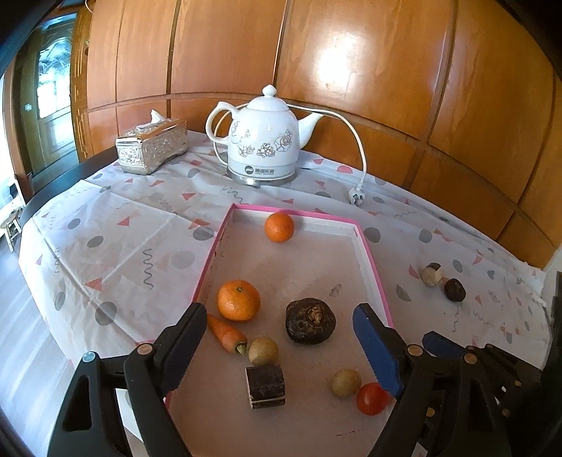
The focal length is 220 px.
The spot at <133, 248> is how far from the spot at <375, 141>?
Options: 0.254 m | 0.123 m | 0.059 m | 0.528 m
0.528 m
Identify the one closer to the camera: the spot at <133, 248> or the spot at <182, 125>.
Options: the spot at <182, 125> | the spot at <133, 248>
the spot at <133, 248>
Which of these is closer to the viewer: the spot at <110, 210> or the spot at <315, 378>?
Options: the spot at <110, 210> | the spot at <315, 378>
the spot at <315, 378>
distance from camera to the spot at <255, 218>?
Options: 0.466 m | 0.305 m | 0.713 m | 0.199 m
0.305 m
Report the depth value at the spot at <375, 141>.
Options: 0.432 m | 0.176 m | 0.276 m
0.432 m
Is the spot at <368, 380> less than 0.08 m from the camera?
Options: No | Yes
No
Determine the distance from the spot at <182, 125> to the spot at <315, 378>.
Options: 1.218 m | 2.538 m | 5.287 m | 0.585 m
0.585 m
I want to know how far the spot at <255, 218> is from the spot at <368, 380>.
Options: 0.249 m | 0.057 m | 0.094 m | 0.153 m
0.249 m
